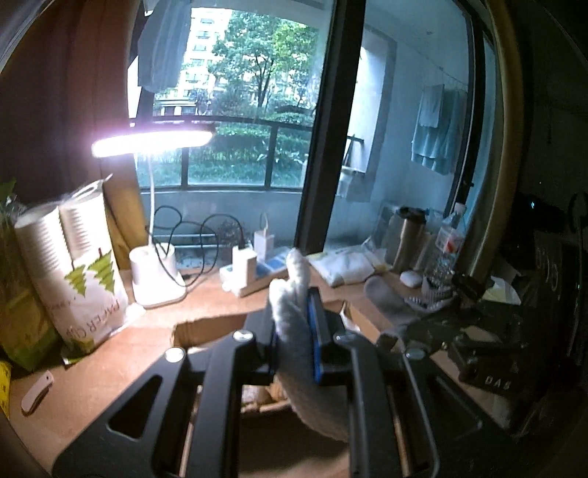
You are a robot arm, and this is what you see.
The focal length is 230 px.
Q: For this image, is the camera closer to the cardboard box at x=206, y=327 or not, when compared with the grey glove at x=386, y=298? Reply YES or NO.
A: NO
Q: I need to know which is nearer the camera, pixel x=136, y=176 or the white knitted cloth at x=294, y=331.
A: white knitted cloth at x=294, y=331
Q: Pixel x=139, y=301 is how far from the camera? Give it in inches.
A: 12.5
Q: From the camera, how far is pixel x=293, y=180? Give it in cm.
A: 63.9
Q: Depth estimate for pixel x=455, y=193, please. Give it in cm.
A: 90.3
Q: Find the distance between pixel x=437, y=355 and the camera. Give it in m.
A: 0.307
